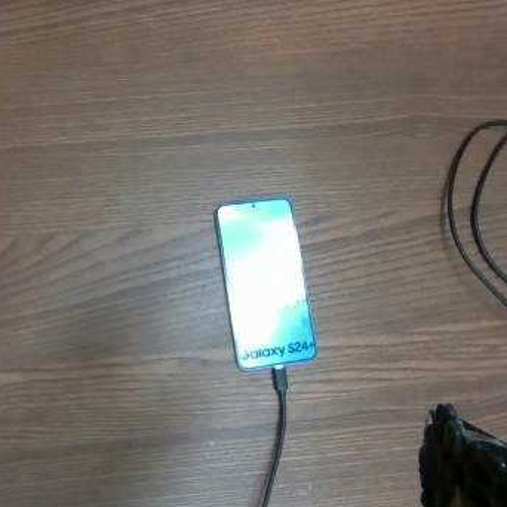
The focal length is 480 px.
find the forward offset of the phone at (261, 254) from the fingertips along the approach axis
34.9 cm ahead.
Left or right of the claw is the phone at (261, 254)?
I'd say right.
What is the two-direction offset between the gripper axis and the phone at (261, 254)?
Shift 5.7 cm right and 11.9 cm down.
